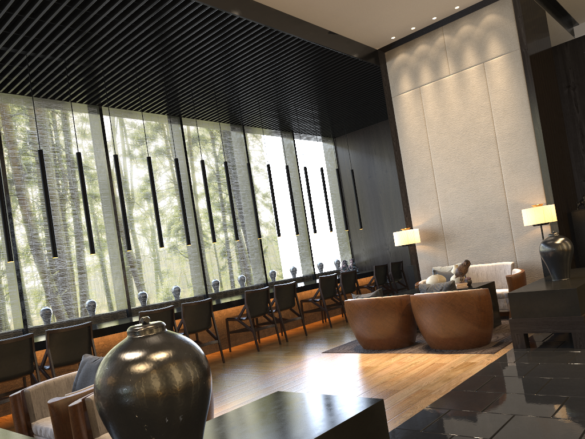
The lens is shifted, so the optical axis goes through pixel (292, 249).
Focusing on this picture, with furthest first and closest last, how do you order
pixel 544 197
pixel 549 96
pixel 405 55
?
pixel 405 55
pixel 549 96
pixel 544 197

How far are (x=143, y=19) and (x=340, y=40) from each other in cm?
286

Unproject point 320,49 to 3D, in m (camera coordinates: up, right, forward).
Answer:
(2.76, 0.38, 6.99)

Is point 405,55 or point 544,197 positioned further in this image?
point 405,55

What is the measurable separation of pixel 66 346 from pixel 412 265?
15.6 feet

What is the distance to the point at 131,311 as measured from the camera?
771 cm

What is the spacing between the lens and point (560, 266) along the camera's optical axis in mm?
4997

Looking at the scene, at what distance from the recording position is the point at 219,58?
6.72 m

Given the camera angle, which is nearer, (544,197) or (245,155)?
(544,197)

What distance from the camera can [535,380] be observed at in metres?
3.61

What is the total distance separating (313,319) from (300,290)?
2.97ft

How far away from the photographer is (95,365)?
330 cm

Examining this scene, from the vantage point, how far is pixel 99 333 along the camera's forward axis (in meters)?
5.71

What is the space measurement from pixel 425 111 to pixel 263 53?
2506 mm

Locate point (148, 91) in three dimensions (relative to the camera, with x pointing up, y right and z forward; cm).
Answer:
(233, -213, 746)

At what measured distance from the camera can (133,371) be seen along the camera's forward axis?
125 centimetres

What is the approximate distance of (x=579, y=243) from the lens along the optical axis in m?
6.71

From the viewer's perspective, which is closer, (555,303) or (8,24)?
(555,303)

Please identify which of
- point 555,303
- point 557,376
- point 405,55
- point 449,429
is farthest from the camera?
point 405,55

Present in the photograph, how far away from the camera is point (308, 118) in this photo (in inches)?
403

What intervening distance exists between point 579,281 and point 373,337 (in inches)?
81.5

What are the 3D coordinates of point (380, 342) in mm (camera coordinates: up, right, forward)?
(-1008, 961, 5507)

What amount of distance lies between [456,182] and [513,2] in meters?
2.40
